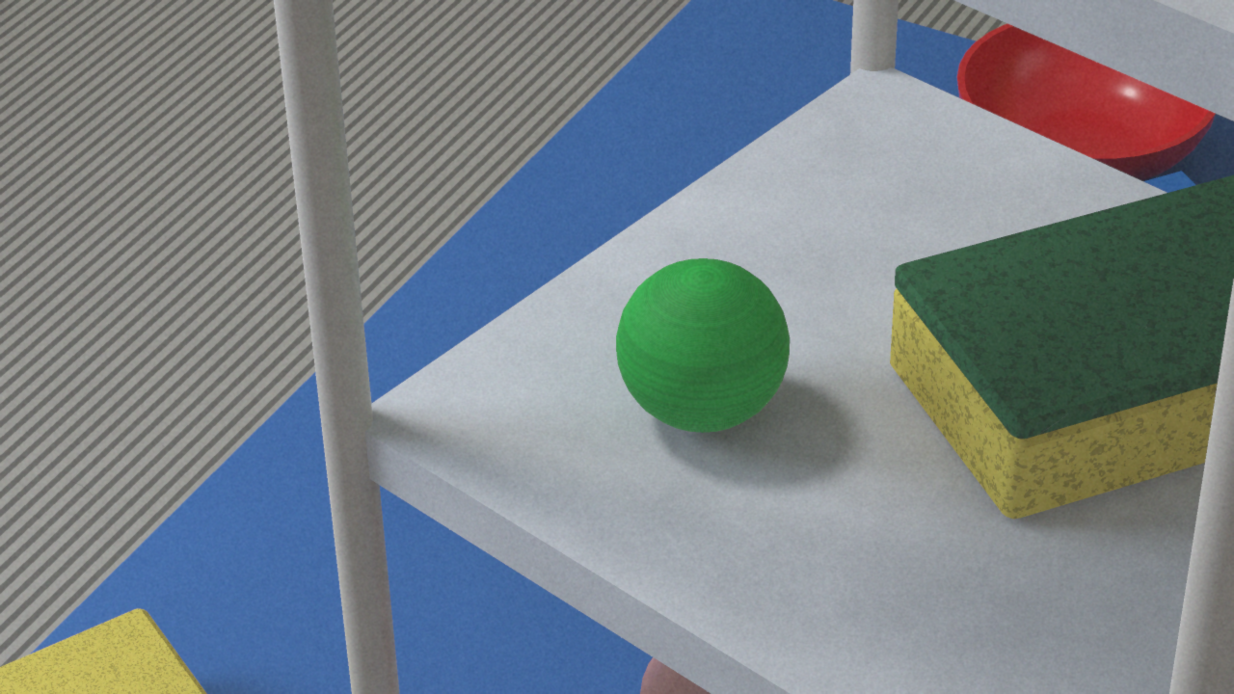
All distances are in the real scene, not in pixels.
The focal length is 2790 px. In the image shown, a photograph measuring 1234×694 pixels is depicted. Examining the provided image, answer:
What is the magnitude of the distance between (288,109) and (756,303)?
122 mm

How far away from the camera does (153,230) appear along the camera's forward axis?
2.25 metres

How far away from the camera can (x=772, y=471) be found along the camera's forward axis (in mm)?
683

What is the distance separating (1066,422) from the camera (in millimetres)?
651

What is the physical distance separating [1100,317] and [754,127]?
526mm

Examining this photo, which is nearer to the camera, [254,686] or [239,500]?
[254,686]

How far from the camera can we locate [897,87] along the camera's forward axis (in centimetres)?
81.0

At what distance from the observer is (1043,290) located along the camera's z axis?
68.4cm

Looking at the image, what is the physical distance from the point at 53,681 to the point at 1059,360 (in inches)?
15.08

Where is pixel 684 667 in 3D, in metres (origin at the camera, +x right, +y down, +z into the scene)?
(0.016, 0.075, 0.650)

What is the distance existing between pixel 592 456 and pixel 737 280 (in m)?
0.06

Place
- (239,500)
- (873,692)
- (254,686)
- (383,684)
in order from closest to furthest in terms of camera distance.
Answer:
(873,692), (383,684), (254,686), (239,500)

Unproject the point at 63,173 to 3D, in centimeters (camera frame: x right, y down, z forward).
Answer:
(-45.9, -14.4, 231.6)

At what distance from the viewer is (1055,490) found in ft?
2.18

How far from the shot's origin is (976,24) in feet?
8.09

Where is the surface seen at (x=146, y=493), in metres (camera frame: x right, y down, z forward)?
(-0.339, 0.106, 2.008)

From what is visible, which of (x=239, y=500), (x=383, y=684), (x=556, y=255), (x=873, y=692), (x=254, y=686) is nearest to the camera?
(x=873, y=692)

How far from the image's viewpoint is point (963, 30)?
2.46 metres

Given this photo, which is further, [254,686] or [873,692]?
[254,686]

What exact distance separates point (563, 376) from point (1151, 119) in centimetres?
53.5

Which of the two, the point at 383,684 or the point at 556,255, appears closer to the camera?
the point at 383,684

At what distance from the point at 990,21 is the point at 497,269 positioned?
4.675ft

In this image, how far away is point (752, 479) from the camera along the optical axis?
68.1 centimetres
